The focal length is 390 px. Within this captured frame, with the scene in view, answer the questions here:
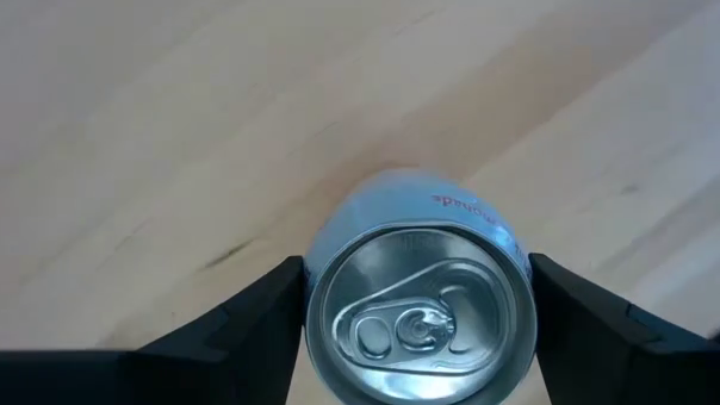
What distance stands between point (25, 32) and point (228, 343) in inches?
7.91

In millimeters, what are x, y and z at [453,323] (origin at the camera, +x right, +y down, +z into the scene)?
(23, 29, 92)

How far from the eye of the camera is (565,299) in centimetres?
7.6

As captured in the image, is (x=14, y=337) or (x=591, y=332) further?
(x=14, y=337)

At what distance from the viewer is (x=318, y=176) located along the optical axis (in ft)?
0.64

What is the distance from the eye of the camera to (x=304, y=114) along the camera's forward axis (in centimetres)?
19.0

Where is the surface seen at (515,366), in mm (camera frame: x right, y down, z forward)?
(38, 40, 92)

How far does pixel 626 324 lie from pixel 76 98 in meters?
0.23

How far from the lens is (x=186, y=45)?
0.18m

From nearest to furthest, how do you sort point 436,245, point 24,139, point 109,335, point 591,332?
point 591,332 < point 436,245 < point 24,139 < point 109,335

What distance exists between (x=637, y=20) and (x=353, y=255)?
201 millimetres

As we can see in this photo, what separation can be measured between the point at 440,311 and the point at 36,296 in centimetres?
21.8

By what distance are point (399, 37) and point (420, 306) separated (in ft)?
0.46

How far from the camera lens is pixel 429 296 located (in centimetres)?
9.2

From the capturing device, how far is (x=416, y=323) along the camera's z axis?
92mm

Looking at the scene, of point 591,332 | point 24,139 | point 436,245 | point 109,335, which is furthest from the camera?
point 109,335

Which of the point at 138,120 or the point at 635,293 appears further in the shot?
the point at 635,293

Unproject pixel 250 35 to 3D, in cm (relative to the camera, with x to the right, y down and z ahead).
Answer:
(-5.1, -7.9, 18.2)

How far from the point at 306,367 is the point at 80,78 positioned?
185 mm

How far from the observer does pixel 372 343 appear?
9.3 centimetres

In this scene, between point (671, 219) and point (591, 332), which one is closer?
point (591, 332)

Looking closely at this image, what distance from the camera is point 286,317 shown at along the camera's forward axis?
3.39 inches

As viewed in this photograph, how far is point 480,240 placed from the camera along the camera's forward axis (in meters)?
0.09
